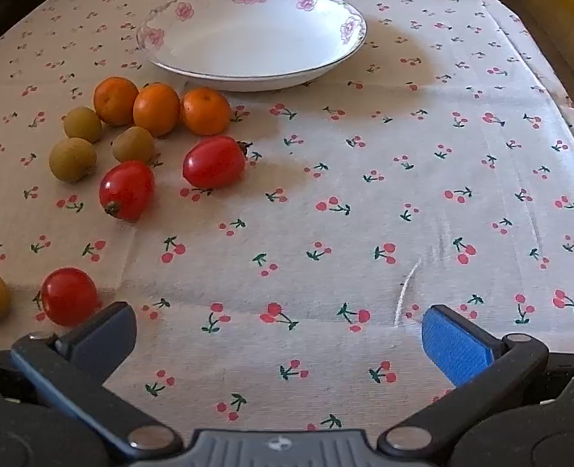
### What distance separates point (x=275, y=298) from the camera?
~21.1cm.

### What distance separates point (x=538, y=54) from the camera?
~35.8cm.

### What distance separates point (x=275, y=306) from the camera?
~20.9cm.

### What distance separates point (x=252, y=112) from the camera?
~29.3cm.

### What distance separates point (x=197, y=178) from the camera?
~24.2cm.

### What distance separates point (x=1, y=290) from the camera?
~18.8cm.

